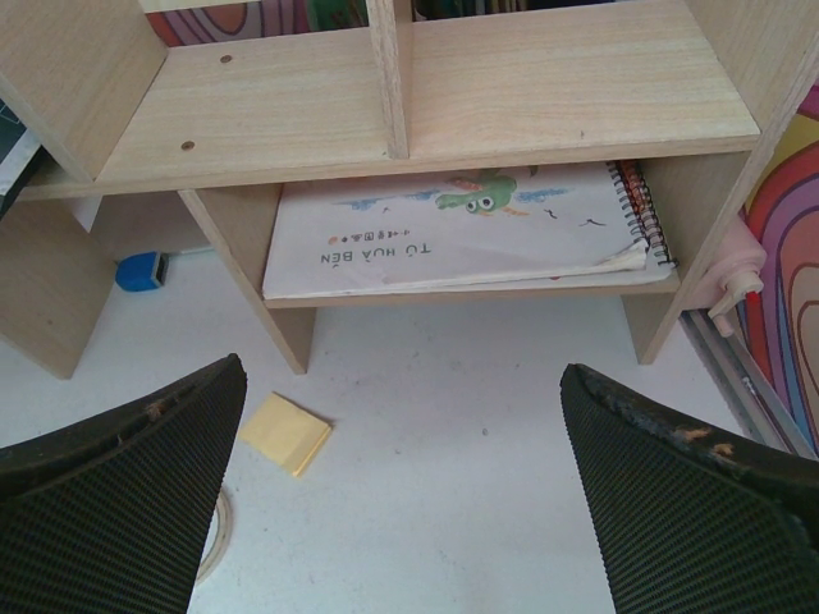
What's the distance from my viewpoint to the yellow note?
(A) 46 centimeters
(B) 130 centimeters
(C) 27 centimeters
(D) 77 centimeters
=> (A)
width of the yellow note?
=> 5 centimeters.
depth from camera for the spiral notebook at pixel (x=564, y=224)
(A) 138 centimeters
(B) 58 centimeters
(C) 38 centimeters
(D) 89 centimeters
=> (C)
